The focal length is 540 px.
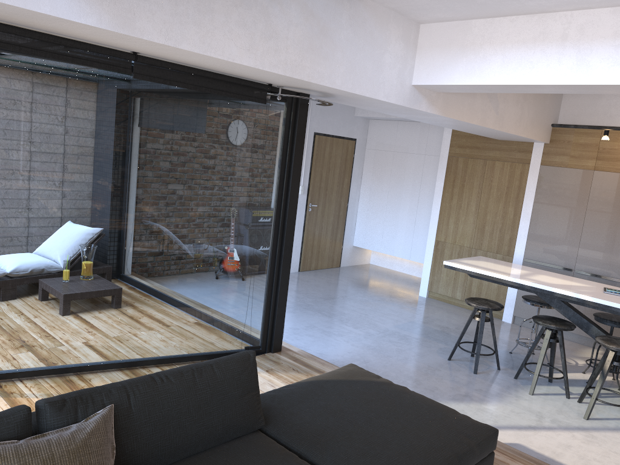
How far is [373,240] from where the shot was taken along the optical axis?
8.84 m

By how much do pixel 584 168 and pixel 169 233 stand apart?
4788 mm

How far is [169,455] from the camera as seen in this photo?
2071 millimetres

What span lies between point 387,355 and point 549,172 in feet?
10.1

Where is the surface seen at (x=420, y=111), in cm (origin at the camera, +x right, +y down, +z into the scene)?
(89, -105, 434)

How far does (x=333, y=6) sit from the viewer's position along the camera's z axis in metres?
3.36

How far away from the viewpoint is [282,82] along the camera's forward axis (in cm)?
351

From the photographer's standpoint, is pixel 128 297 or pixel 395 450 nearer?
pixel 395 450

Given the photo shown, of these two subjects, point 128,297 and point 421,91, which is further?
point 421,91

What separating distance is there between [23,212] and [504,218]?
17.9ft

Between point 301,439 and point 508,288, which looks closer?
point 301,439

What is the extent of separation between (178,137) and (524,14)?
243 centimetres

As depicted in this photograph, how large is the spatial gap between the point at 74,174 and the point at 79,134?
25 cm

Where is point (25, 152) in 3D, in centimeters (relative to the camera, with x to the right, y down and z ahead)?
(-171, -53, 323)

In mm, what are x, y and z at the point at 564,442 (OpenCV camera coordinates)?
(1818, 1439, 3833)

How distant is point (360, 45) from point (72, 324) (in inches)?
106

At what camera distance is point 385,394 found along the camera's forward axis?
9.54 ft

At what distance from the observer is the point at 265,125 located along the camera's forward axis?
13.0ft

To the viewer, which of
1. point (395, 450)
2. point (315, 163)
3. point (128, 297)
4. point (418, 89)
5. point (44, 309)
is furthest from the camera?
point (315, 163)

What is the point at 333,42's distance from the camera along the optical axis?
3.42 meters

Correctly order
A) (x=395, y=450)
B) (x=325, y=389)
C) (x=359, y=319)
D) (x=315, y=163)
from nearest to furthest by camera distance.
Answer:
(x=395, y=450) → (x=325, y=389) → (x=359, y=319) → (x=315, y=163)

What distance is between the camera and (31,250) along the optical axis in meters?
3.35

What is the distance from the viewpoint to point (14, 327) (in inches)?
134
